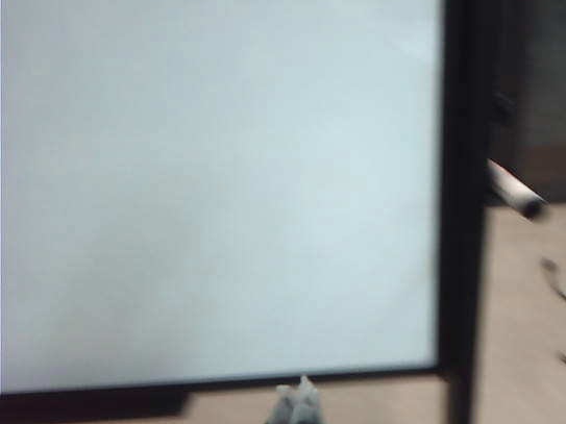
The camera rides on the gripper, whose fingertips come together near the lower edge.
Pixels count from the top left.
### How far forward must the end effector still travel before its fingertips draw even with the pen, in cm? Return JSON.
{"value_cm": 21.0}

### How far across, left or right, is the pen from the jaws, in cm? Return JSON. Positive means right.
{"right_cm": 11.6}

